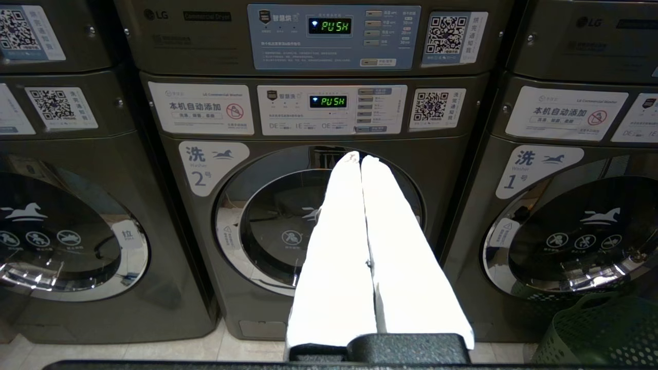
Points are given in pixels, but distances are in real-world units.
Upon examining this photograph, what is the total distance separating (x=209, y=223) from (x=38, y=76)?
1.438 feet

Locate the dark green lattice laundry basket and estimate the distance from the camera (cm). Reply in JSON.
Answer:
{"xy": [601, 333], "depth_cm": 118.2}

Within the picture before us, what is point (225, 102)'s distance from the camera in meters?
0.634

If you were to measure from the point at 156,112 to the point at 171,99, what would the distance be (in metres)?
0.051

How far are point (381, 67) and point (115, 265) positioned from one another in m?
0.879

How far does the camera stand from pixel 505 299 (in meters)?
1.061

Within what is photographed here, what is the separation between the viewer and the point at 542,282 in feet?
3.256

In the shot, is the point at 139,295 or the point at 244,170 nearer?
the point at 244,170

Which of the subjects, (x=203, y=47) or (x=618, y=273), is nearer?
(x=203, y=47)

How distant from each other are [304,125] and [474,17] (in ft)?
1.156

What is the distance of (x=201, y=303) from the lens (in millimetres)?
1124

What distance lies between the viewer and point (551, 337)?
38.56 inches

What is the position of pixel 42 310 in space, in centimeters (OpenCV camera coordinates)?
(-90.3, 38.0, 105.6)

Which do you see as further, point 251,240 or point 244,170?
point 251,240

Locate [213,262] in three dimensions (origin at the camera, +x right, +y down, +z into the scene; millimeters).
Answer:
(-326, 206, 950)

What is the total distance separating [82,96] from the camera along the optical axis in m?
0.634

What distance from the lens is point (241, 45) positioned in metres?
0.568

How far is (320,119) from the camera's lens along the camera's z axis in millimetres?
664
